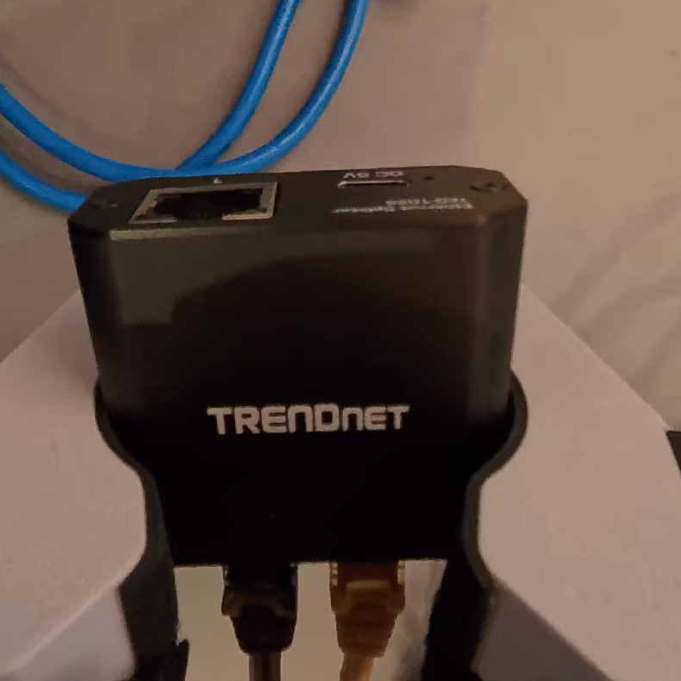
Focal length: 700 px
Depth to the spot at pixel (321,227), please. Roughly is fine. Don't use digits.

Eight centimetres.

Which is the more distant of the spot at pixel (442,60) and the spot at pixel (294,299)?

The spot at pixel (442,60).

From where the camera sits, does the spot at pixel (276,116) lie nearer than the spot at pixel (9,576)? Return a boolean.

False

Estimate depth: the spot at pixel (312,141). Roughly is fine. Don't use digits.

Twenty-two centimetres.

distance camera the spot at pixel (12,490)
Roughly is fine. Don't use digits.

Eight centimetres.

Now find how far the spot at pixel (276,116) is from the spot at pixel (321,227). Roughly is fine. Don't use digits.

Sixteen centimetres.

